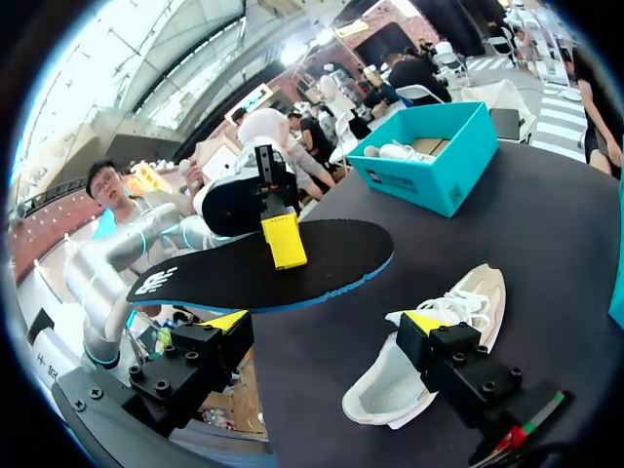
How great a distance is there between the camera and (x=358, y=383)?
8.50 inches

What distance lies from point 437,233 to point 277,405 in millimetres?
535

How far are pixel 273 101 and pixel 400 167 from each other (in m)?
7.153

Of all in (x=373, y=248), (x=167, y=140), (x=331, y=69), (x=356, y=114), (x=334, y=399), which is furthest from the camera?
(x=167, y=140)

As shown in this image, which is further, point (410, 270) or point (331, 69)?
point (331, 69)

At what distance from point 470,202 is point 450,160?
0.113m

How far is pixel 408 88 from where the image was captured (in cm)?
135.8

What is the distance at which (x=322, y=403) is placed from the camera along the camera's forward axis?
1.009 ft

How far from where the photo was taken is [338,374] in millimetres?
335

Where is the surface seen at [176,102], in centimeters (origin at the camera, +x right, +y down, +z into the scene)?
(-452.9, -415.4, 389.7)

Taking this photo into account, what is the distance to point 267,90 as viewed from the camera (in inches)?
210.72

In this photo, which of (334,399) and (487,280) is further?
(334,399)

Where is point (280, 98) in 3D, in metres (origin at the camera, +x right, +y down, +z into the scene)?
(-1.555, -4.752, 5.613)

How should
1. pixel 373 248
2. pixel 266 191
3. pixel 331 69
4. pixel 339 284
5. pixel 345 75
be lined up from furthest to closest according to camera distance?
pixel 345 75, pixel 331 69, pixel 266 191, pixel 373 248, pixel 339 284

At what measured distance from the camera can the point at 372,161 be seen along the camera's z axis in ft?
1.615

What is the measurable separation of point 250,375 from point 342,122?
284.1 centimetres

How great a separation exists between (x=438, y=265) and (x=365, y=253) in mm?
281

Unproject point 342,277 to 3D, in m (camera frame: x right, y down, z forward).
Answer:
(0.010, 0.023, 0.123)

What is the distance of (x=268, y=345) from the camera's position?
519mm

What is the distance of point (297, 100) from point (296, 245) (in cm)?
727.2

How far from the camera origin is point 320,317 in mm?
468

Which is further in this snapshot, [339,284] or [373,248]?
[373,248]

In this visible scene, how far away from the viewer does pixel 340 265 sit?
0.132 m
